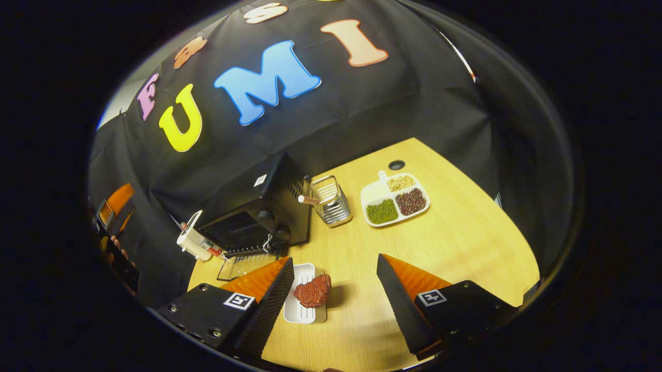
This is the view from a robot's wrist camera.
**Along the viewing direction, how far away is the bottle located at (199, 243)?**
~431 millimetres.

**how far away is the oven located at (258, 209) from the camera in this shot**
~322 millimetres.

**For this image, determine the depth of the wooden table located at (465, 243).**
~211 millimetres.

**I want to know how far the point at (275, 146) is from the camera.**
~587 millimetres.

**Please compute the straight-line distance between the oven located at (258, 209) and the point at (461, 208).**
~429 millimetres.

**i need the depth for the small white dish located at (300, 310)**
~236 millimetres.

